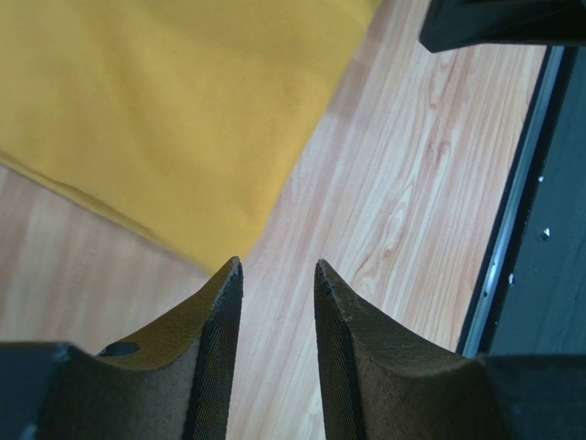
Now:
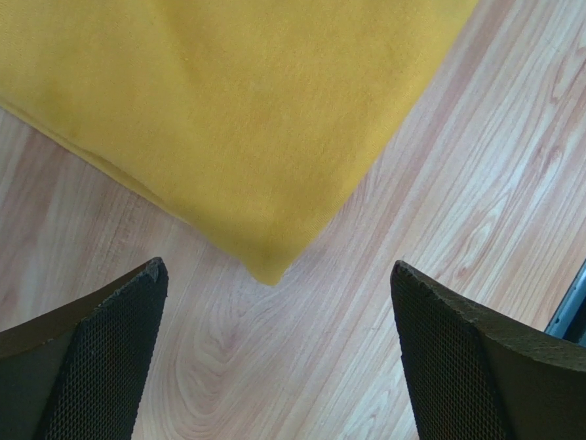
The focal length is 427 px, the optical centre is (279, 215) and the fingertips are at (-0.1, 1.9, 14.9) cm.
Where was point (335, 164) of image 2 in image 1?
[255, 179]
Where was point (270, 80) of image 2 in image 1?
[198, 117]
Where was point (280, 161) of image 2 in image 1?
[212, 180]
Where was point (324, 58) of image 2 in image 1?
[237, 98]
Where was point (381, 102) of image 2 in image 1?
[285, 128]
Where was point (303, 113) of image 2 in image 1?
[226, 141]
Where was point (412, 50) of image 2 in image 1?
[304, 87]
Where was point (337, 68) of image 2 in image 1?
[247, 105]
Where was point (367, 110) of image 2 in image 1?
[274, 136]
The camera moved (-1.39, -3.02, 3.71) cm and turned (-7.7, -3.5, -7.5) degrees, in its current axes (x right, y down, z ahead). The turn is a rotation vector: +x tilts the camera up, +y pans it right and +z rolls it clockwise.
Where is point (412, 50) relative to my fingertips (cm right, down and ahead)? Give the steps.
Match in image 1: (304, 87)
Lens distortion: small
With the camera's turn undone = (304, 87) rotated by (7.7, 3.5, 7.5) degrees = (354, 27)
Shift in x = 354 - 412 = -58 px
Pixels from centre = 354 - 279 = 75 px
Depth = (focal length * move right - pixels from centre * move ahead) / shift = (427 * (-1.39) - 75 * 3.71) / (-58) = (-593.53 - 278.25) / (-58) = -871.78 / (-58) = 15.0 cm
Right of the camera = (x - centre x) * depth / focal length = (412 - 279) * 15.0 / 427 = 4.7 cm
Down from the camera = (y - centre y) * depth / focal length = (50 - 215) * 15.0 / 427 = -5.8 cm
From the fingertips = (right, down, depth) - fingertips = (4.7, -5.8, 15.0) - (-0.1, 1.9, 14.9) = (4.8, -7.7, 0.1) cm
Between the fingers? no
